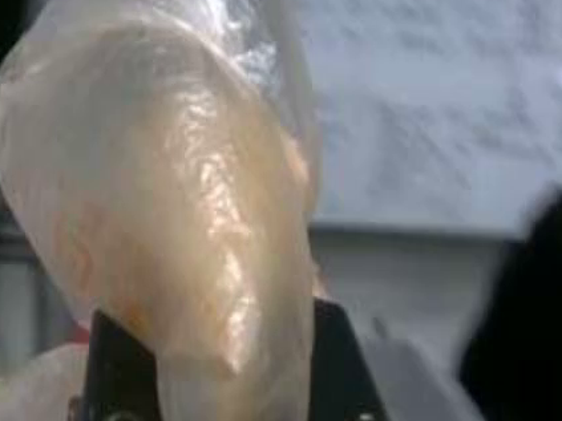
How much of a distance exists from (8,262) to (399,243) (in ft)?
5.79

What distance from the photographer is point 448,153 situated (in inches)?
103.55

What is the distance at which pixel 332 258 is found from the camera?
9.422ft

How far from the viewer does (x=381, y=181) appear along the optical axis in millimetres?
2597

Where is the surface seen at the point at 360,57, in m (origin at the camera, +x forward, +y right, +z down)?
(2.541, 0.285, -0.424)

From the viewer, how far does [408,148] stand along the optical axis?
8.532 ft

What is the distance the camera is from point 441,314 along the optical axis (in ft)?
9.78

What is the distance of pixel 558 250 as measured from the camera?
164.3cm

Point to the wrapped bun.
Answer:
[166, 171]

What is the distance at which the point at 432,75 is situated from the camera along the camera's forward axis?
2.59m

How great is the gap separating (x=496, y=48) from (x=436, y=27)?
0.24 metres

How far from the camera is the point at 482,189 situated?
8.761ft

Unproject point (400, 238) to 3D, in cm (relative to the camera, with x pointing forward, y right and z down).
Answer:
(290.5, 49.8, 9.7)
